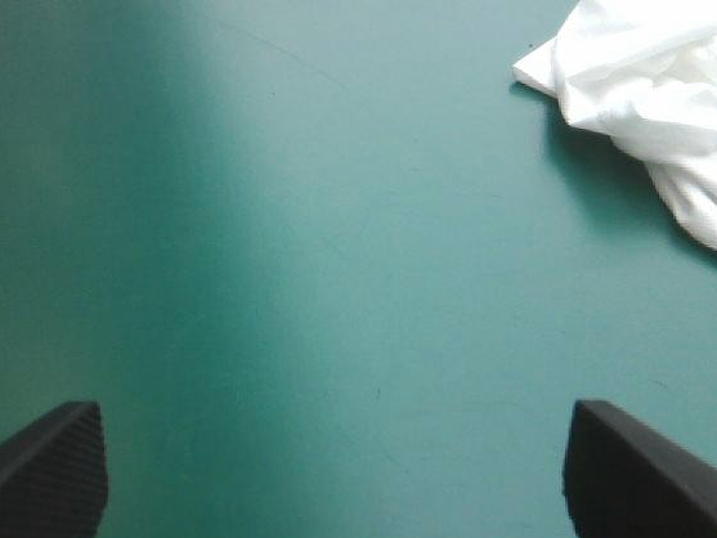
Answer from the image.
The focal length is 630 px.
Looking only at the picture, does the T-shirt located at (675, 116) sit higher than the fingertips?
yes
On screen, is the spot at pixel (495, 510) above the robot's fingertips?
no
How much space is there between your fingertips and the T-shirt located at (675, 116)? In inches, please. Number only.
10.6
